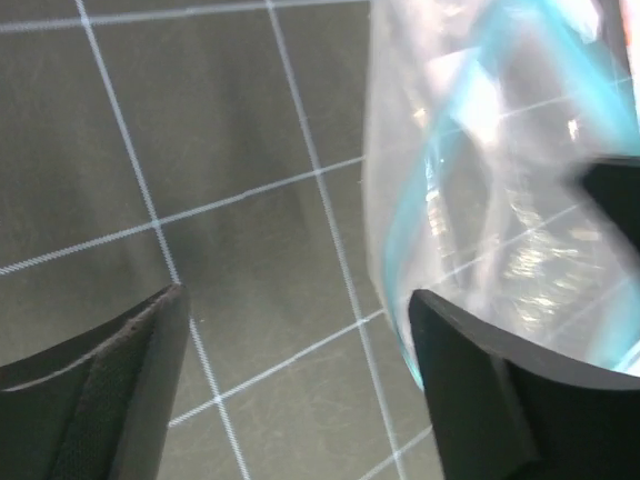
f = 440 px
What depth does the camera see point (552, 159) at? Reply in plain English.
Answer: Approximately 0.411 m.
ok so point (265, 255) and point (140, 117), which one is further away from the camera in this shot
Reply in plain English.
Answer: Point (265, 255), by depth.
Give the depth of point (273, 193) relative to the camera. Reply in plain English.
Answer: Roughly 0.272 m from the viewpoint.
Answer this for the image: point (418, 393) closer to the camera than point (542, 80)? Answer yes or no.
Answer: yes
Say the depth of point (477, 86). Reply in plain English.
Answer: Looks like 0.366 m.
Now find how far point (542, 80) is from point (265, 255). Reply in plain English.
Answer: About 0.318 m.
